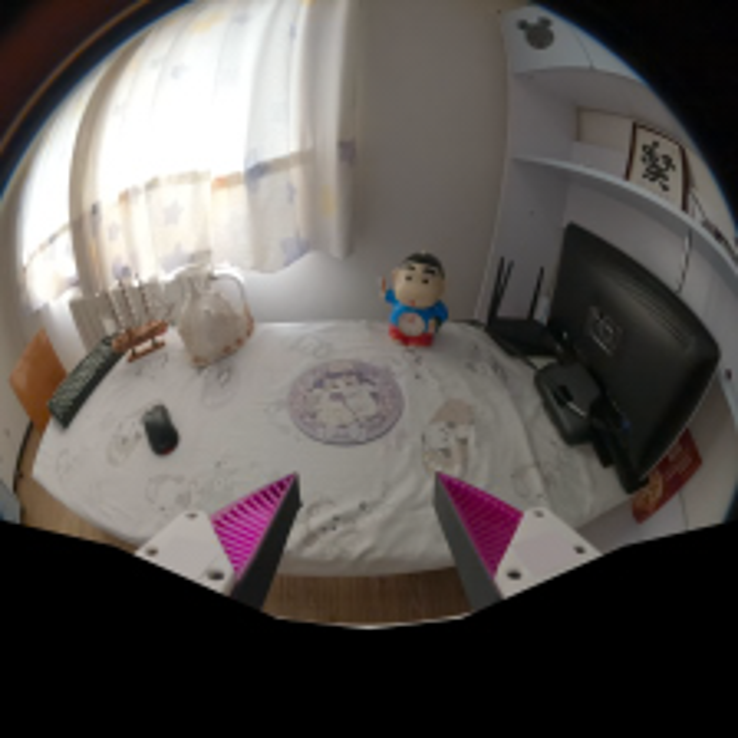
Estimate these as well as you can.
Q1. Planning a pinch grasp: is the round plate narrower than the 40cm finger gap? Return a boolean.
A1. true

